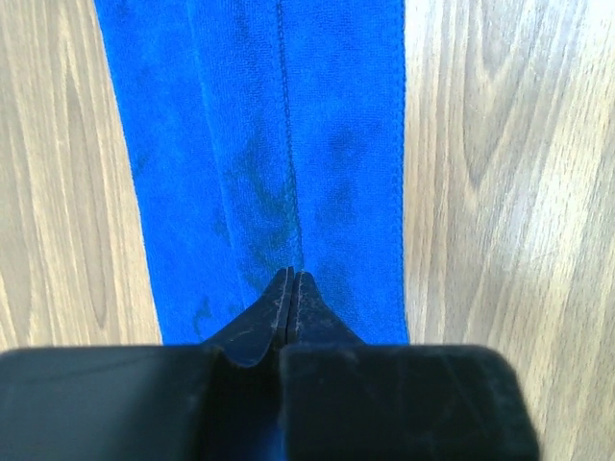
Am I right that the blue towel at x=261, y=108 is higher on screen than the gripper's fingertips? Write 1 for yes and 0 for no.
1.
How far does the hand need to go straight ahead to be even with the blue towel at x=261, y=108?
Approximately 7.4cm.
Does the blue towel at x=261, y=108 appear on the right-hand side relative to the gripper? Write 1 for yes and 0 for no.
0
